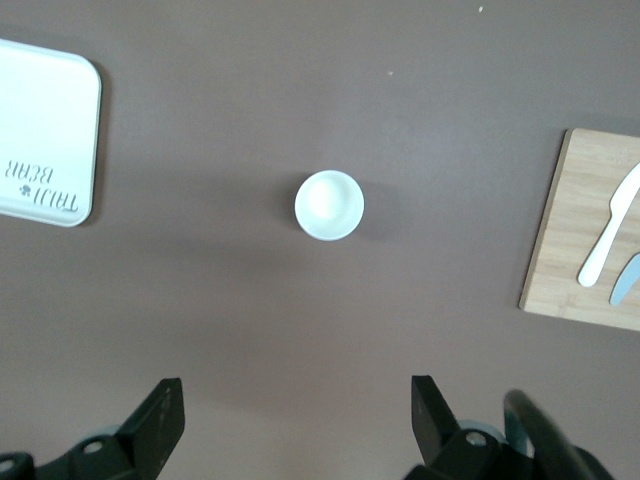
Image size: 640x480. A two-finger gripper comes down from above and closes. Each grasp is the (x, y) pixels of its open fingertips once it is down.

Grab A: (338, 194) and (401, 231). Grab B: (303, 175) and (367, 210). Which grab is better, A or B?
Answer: B

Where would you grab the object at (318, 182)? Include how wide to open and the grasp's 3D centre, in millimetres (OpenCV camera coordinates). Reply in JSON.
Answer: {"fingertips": [[295, 190], [365, 214]], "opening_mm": 90, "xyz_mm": [10, -48, 475]}

